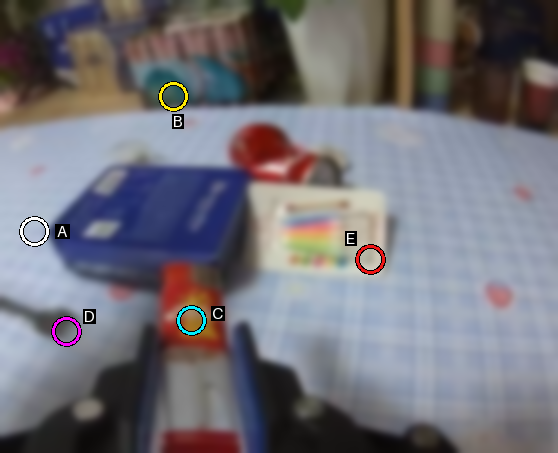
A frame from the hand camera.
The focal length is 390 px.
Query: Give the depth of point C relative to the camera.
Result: I'd say 5.0 in.
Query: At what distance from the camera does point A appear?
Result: The depth is 13.9 in.
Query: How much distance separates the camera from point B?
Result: I'd say 23.3 in.
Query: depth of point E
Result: That's 11.3 in.
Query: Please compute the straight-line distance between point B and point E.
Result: Best guess: 17.8 in.
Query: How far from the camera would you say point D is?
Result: The depth is 9.8 in.
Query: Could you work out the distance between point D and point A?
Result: Estimated: 6.4 in.
